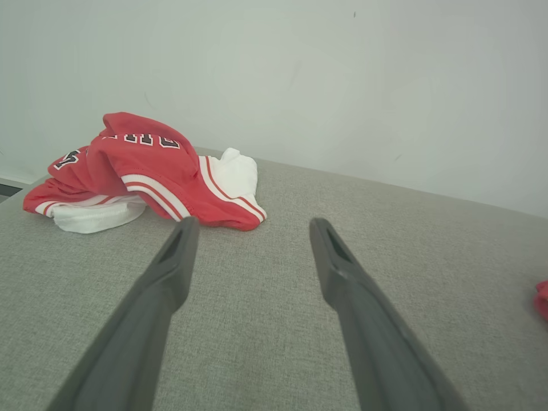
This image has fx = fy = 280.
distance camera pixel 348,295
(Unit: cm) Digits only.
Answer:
7.7
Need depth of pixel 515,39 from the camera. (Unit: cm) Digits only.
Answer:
54.1
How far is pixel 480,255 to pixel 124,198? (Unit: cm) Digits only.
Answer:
39.6
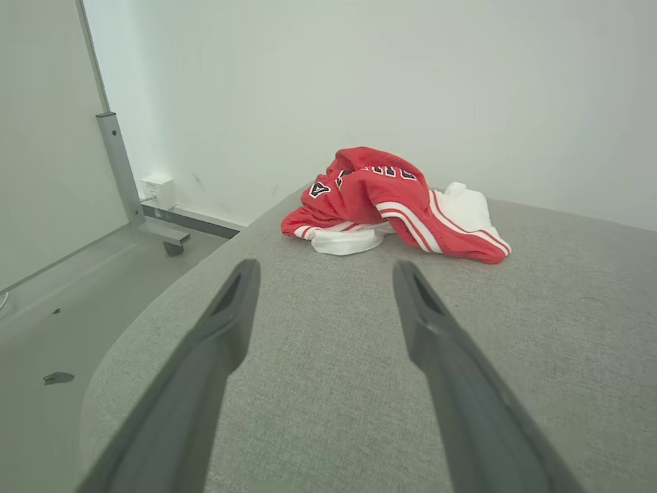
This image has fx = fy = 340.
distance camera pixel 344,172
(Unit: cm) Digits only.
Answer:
41.7
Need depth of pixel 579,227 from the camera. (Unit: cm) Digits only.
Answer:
41.7
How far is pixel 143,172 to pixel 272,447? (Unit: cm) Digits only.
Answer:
107.5
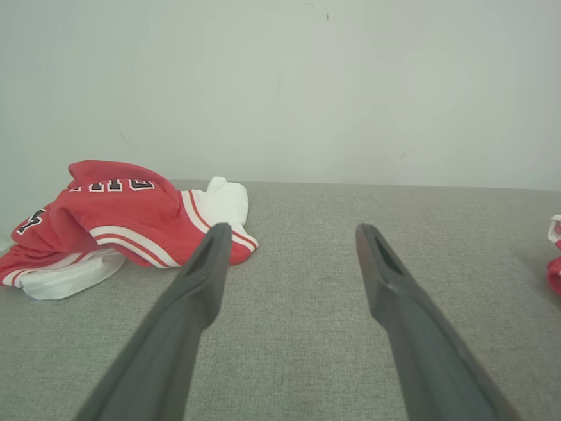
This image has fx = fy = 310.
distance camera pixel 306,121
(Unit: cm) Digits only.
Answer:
63.3
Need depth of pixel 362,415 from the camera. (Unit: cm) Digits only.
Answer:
18.5
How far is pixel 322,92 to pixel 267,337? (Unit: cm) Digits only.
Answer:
51.0
